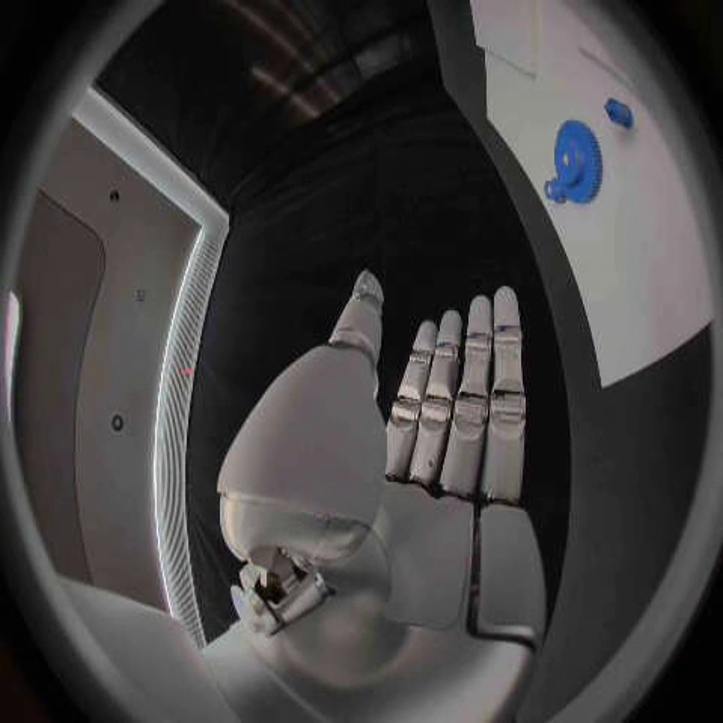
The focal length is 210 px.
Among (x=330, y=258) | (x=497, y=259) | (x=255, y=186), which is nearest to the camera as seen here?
(x=497, y=259)

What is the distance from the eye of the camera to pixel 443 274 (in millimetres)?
608

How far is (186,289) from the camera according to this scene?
1045 millimetres

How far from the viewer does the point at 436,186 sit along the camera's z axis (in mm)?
680

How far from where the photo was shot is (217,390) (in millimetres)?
942

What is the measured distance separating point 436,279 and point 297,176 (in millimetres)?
1056

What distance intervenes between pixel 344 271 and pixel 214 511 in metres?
1.203

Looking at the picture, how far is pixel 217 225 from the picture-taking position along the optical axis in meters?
1.195

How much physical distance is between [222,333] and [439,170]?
51.21 inches

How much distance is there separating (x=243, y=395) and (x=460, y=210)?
1.111m

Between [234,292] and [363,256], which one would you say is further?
[234,292]

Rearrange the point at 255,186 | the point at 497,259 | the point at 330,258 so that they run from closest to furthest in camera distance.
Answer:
1. the point at 497,259
2. the point at 330,258
3. the point at 255,186

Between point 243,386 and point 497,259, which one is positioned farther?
point 243,386

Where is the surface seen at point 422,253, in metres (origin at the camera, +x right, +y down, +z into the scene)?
(0.200, -0.298, 0.650)

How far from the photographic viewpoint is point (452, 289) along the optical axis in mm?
587

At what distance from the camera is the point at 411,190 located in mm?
717

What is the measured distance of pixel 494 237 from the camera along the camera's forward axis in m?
0.557

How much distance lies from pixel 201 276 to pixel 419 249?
1.435 m

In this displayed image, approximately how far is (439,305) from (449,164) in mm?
560

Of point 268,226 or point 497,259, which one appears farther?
point 268,226

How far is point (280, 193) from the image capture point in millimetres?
1072

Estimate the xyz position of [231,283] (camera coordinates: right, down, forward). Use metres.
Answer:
(-0.831, -0.386, 1.076)

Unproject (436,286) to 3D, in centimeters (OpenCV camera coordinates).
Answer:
(22.9, -19.1, 61.1)
